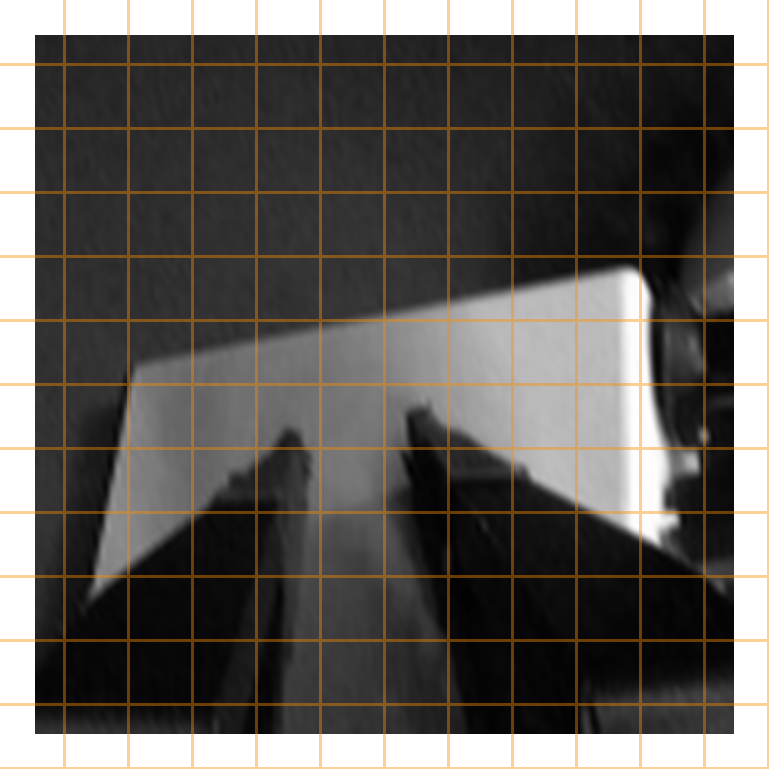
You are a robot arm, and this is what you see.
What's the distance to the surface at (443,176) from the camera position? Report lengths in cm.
Roughly 26.9 centimetres
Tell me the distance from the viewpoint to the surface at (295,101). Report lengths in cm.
Roughly 24.7 centimetres
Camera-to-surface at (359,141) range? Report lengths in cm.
Roughly 25.6 centimetres
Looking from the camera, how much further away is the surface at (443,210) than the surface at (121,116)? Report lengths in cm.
Roughly 4.8 centimetres
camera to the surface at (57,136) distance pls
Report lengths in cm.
Roughly 20.8 centimetres
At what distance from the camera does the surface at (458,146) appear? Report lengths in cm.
Roughly 27.5 centimetres
